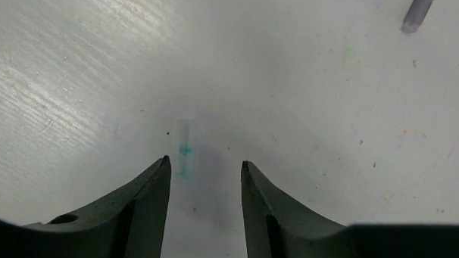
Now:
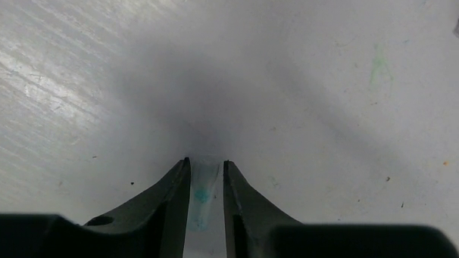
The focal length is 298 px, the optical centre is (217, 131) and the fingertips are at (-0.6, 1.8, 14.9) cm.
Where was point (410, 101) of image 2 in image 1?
[374, 80]
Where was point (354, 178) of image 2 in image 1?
[334, 139]
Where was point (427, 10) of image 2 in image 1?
[380, 12]
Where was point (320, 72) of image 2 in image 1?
[305, 54]
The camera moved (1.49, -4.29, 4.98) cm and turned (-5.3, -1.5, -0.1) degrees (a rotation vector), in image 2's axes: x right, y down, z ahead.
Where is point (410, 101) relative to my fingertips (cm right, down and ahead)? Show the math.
In image 1: (374, 80)
Lens distortion: small
Corrected for the turn = (374, 80) rotated by (5.3, 1.5, 0.1) degrees = (388, 50)
Parallax in y = 50 − 101 = -51 px
Pixels from centre = 50 − 131 = -81 px
Depth = (focal length × move down − pixels from centre × move ahead) ÷ parallax = (298 × (-4.29) − (-81) × 4.98) ÷ (-51) = (-1278.42 − (-403.38)) ÷ (-51) = -875.04 ÷ (-51) = 17.2 cm
Right of the camera ≈ 11.3 cm
Down from the camera ≈ -1.7 cm
Offset = (right, down, depth) − fingertips = (11.3, -1.7, 17.2) − (-0.6, 1.8, 14.9) = (11.9, -3.5, 2.3) cm
Is that point where the fingertips would close? no
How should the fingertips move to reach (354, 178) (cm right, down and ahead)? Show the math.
In image 1: (334, 139)
Lens distortion: small
Corrected for the turn = (334, 139) rotated by (5.3, 1.5, 0.1) degrees = (343, 112)
Parallax in y = 112 − 178 = -66 px
Pixels from centre = 112 − 131 = -19 px
Depth = (focal length × move down − pixels from centre × move ahead) ÷ parallax = (298 × (-4.29) − (-19) × 4.98) ÷ (-66) = (-1278.42 − (-94.62)) ÷ (-66) = -1183.8 ÷ (-66) = 17.9 cm
Right of the camera = (x − centre x) × depth ÷ focal length = (354 − 217) × 17.9 ÷ 298 = 8.2 cm
Down from the camera = (y − centre y) × depth ÷ focal length = (178 − 131) × 17.9 ÷ 298 = 2.8 cm
Offset = (right, down, depth) − fingertips = (8.2, 2.8, 17.9) − (-0.6, 1.8, 14.9) = (8.8, 1.0, 3.0) cm
Is that point where the fingertips would close? no
